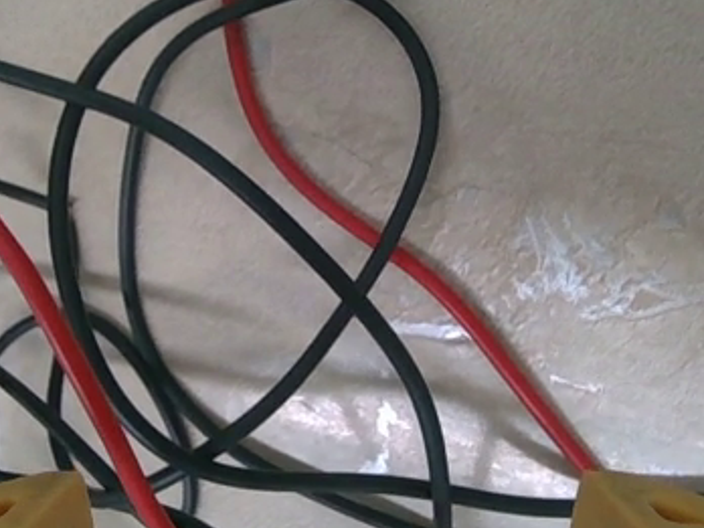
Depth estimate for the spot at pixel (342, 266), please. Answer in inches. Close to 6.1 inches.
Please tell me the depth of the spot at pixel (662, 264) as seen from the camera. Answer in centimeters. Roughly 13.2 centimeters.
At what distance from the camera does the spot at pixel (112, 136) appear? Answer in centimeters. 16.9 centimeters.
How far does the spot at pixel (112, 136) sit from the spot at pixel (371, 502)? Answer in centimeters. I'd say 9.4 centimeters.
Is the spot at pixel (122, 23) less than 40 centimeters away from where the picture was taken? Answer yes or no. yes
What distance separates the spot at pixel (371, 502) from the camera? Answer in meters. 0.164 meters or so.
